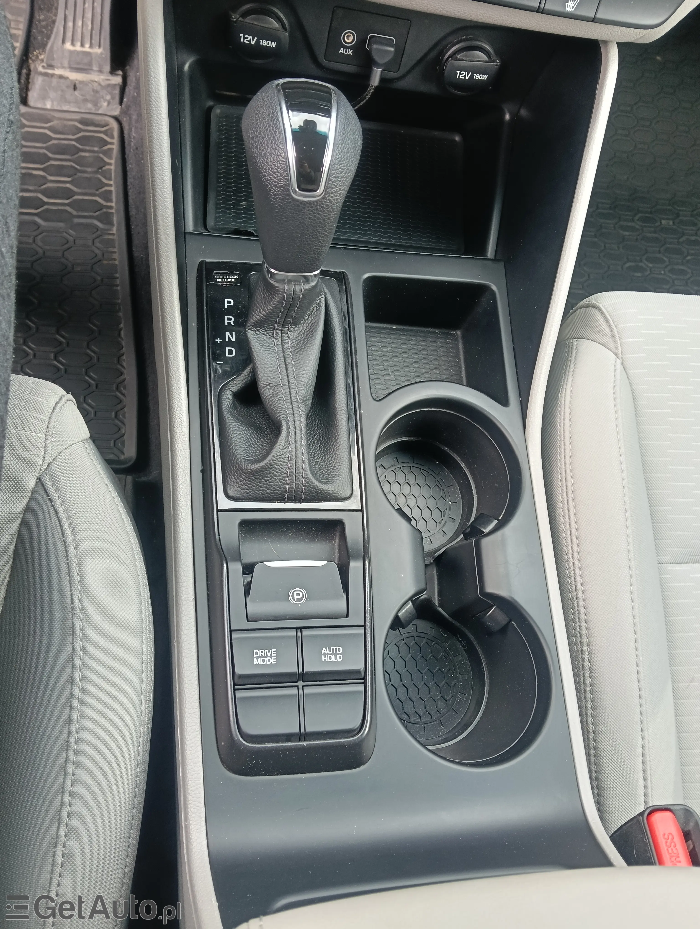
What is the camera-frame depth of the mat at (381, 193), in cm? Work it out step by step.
Opposite edges: (208, 167), (461, 194)
Physical span across the view ≈ 16.9 cm
Span in pixels = √((461 - 208)² + (194 - 167)²) = 254 px
Focal length ≈ 730 px
Distance = focal length × physical span / span in pixels = 730 × 16.9 / 254 = 48.6 cm
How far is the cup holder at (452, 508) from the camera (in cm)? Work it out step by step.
Opposite edges: (429, 403), (480, 765)
Physical span across the view ≈ 21.0 cm
Span in pixels = √((480 - 429)² + (765 - 403)²) = 366 px
Distance = focal length × physical span / span in pixels = 730 × 21.0 / 366 = 41.9 cm
